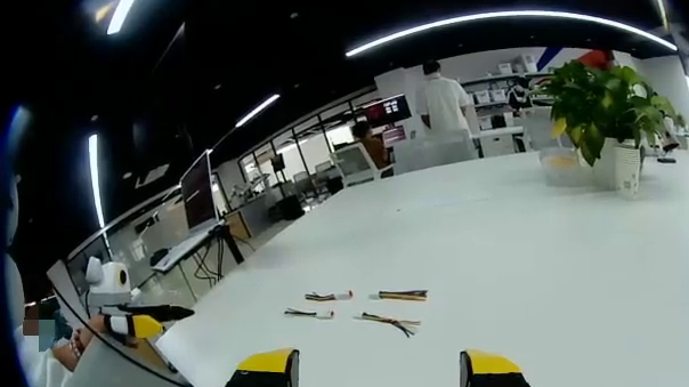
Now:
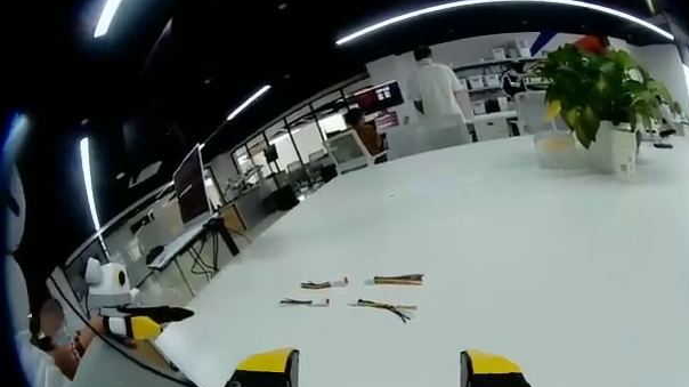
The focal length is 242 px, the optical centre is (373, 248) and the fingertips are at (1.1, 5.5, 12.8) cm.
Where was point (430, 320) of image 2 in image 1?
[433, 333]
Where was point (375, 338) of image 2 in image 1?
[379, 351]
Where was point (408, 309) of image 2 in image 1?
[412, 325]
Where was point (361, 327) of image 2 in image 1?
[364, 340]
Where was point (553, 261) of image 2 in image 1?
[556, 278]
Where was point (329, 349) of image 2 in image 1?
[332, 361]
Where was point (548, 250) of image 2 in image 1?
[551, 267]
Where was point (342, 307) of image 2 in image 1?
[346, 320]
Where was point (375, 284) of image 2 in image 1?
[380, 299]
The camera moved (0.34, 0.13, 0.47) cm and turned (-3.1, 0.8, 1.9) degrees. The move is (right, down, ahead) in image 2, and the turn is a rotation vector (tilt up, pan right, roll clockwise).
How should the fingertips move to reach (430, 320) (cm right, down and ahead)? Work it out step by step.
In image 1: (433, 333)
Lens distortion: small
Corrected for the turn = (433, 333) rotated by (3.1, -0.8, -1.9) degrees = (431, 316)
Shift in y = 316 - 320 = -4 px, too small to triangulate
Depth ≈ 24.1 cm
Right of the camera ≈ 6.0 cm
Down from the camera ≈ 7.5 cm
Offset = (right, down, depth) - fingertips = (6.0, 7.5, 24.1) - (1.1, 5.5, 12.8) = (4.9, 2.0, 11.3) cm
Between the fingers? no
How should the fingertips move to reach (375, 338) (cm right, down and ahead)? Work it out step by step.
In image 1: (379, 351)
Lens distortion: small
Corrected for the turn = (379, 351) rotated by (3.1, -0.8, -1.9) degrees = (379, 336)
Shift in x = 379 - 375 = 4 px, too small to triangulate
Depth ≈ 24.6 cm
Right of the camera ≈ 0.3 cm
Down from the camera ≈ 9.6 cm
Offset = (right, down, depth) - fingertips = (0.3, 9.6, 24.6) - (1.1, 5.5, 12.8) = (-0.8, 4.1, 11.8) cm
Between the fingers? no
